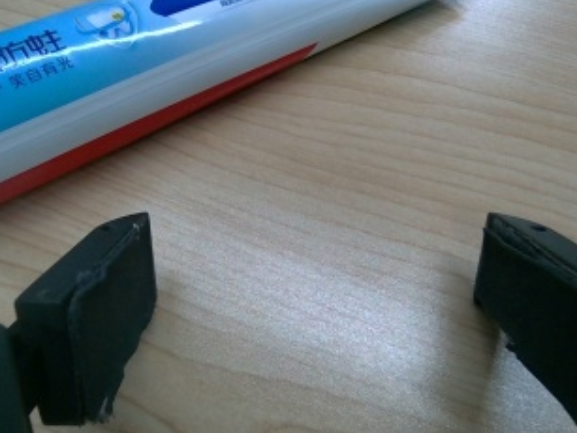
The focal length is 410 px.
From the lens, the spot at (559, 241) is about 7.4 cm away.
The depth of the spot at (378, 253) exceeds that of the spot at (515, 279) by 3.4 cm.
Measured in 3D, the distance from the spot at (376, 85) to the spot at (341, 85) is 1.2 cm.
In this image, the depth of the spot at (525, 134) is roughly 12.9 cm.
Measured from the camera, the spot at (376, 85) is 13.8 cm away.
